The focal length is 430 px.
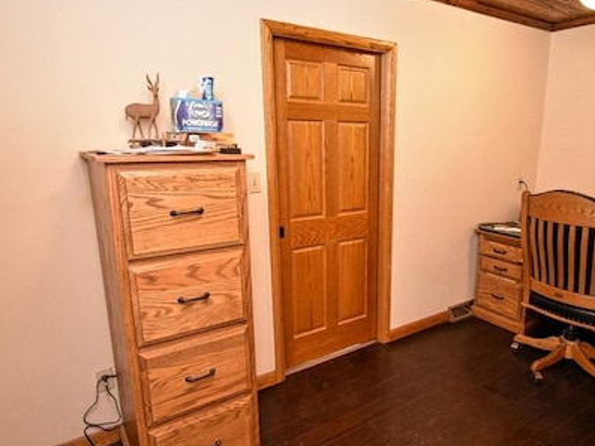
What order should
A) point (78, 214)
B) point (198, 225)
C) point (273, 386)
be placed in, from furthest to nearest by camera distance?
point (273, 386) > point (78, 214) > point (198, 225)

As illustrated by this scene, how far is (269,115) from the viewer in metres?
2.26

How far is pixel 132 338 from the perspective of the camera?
1.57 m

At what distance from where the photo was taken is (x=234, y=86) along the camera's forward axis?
2.17 meters

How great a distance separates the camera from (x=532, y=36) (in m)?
3.26

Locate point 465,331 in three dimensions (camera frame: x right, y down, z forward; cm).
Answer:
(128, 83, 307)

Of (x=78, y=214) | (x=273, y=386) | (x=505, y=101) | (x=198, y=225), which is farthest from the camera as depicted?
(x=505, y=101)

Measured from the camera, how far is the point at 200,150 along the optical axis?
1619mm

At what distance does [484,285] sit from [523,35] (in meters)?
1.99

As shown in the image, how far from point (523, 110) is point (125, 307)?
130 inches

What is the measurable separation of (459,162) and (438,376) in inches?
61.3

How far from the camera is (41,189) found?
186cm

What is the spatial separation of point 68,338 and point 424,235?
7.23ft

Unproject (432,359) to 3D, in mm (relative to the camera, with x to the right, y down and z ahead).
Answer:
(898, 910, 2697)

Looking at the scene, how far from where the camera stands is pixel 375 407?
7.38 feet

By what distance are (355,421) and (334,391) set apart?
30 centimetres

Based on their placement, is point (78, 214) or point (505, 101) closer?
point (78, 214)

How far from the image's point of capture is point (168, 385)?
1.65m

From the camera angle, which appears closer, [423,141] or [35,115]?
[35,115]

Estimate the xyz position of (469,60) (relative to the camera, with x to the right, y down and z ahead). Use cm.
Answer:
(124, -116, 296)

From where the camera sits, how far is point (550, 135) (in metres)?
3.46

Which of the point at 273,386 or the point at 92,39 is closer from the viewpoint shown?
the point at 92,39

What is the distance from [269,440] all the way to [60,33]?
1.95 m
